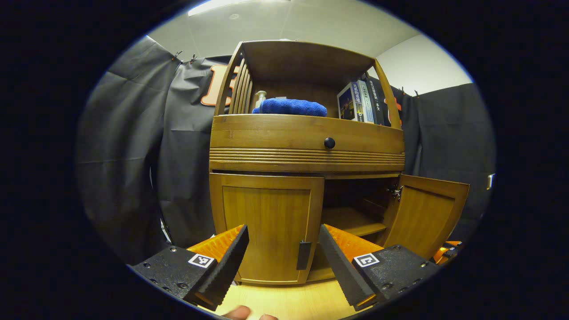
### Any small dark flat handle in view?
yes

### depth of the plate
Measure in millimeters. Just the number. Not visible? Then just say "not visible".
not visible

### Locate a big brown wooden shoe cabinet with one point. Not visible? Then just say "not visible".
x=306, y=146

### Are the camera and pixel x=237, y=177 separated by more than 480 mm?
no

